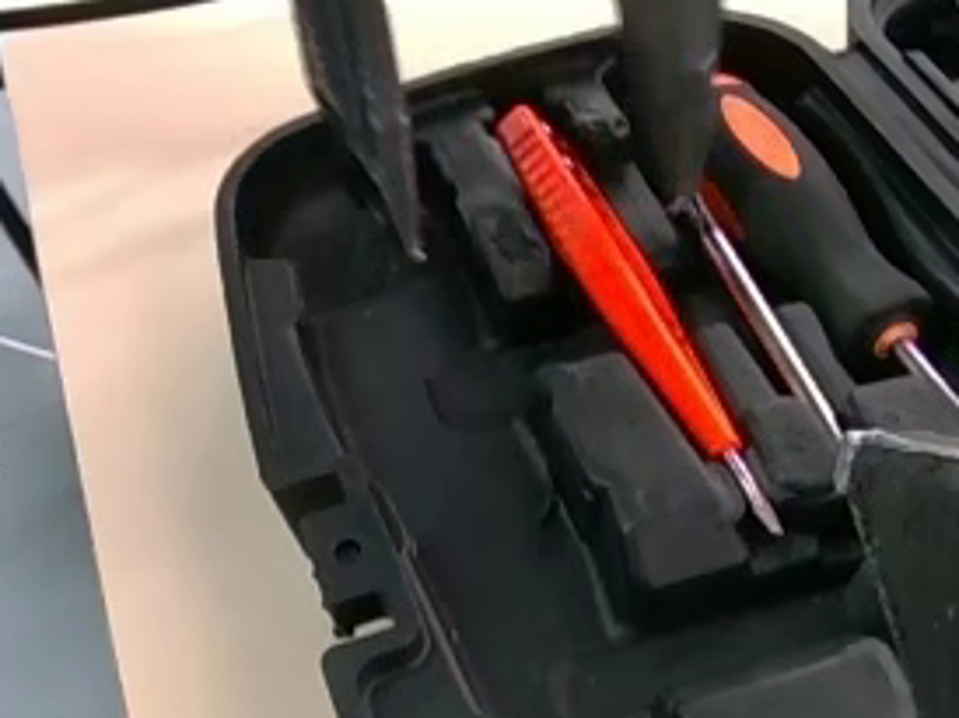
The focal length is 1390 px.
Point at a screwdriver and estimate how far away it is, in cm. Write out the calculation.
Location: (775, 180)
Opposite edges: (800, 294), (867, 233)
Size in pixels = sqrt((867 - 800)^2 + (294 - 233)^2) = 91 px
True size: about 1.8 cm
Depth = focal length * true size / size in pixels = 1390 * 1.8 / 91 = 27.5 cm
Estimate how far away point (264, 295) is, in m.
0.283
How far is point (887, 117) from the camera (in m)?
0.285
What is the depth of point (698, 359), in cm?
26.4
